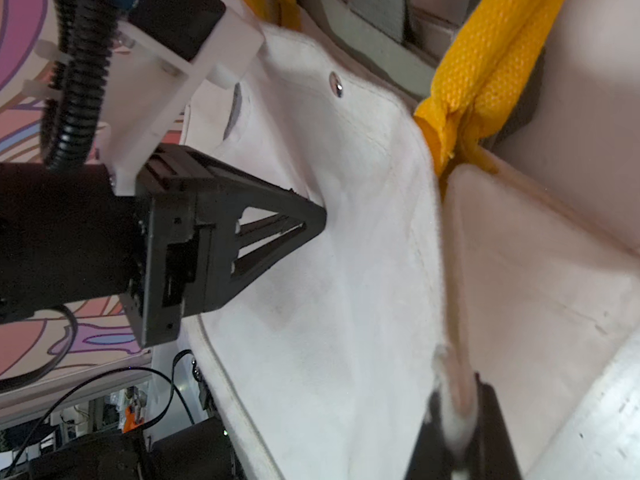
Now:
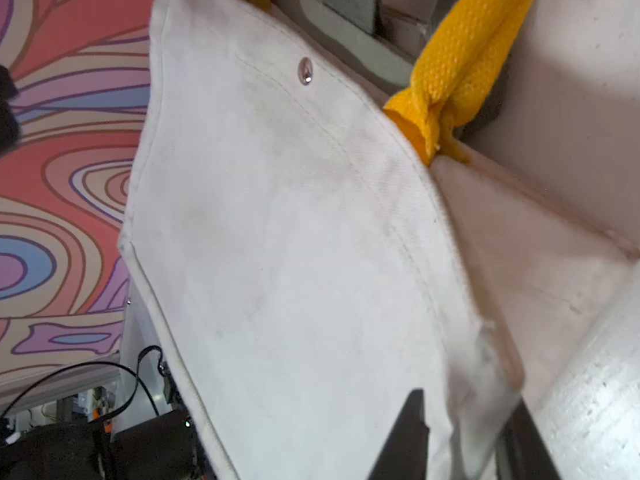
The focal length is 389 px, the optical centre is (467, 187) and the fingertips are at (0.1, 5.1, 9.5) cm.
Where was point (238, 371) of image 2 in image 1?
[275, 381]
